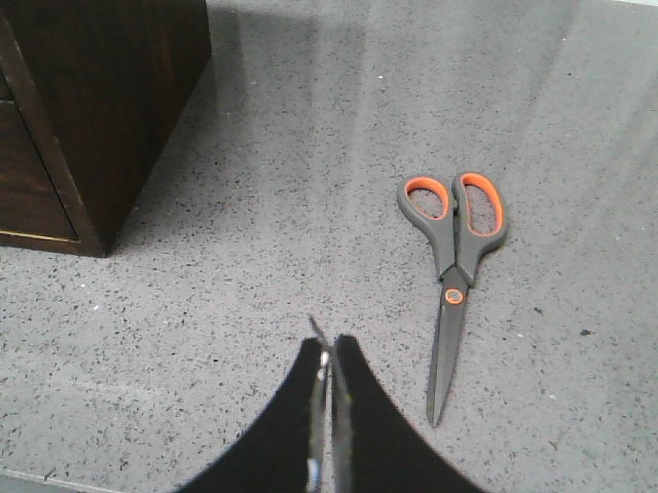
* **the scissors at 460,245 horizontal side vs hand:** right
* **end effector tip to the drawer at 31,205 distance (m):** 0.244
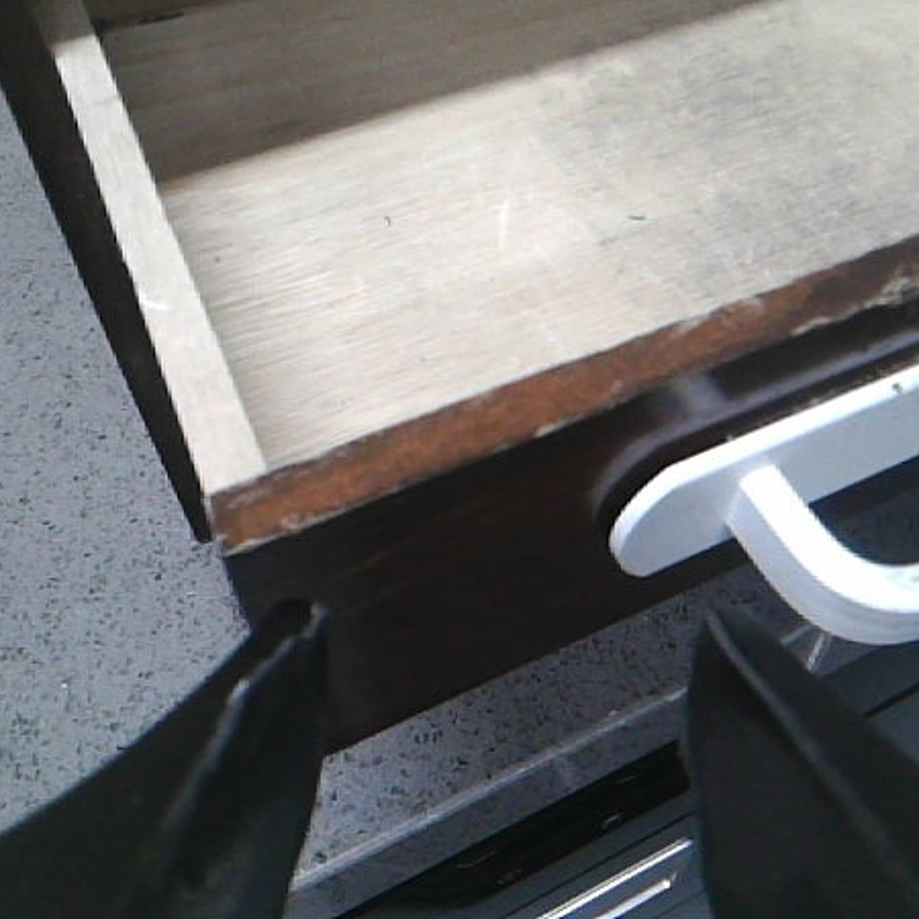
* **the drawer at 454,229 horizontal side vs hand:** left
* **end effector tip to the pale wooden board at 209,407 distance (m):** 0.065
